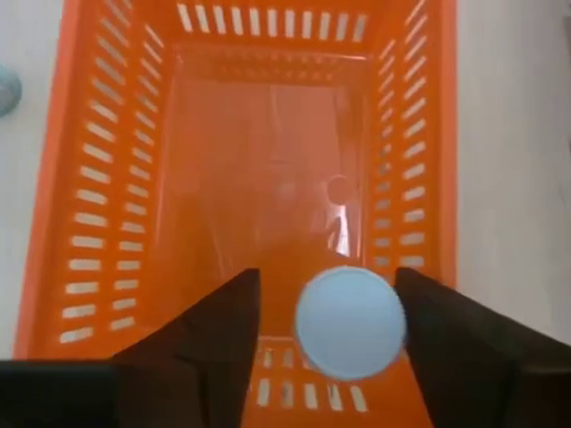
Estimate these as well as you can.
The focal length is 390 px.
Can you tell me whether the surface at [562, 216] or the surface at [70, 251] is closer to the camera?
surface at [70, 251]

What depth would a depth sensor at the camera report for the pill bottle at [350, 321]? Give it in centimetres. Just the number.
7.6

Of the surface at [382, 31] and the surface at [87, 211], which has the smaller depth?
surface at [87, 211]

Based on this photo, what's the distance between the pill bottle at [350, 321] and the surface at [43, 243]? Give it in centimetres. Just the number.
8.1

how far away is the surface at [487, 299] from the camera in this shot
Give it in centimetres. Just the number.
15.5

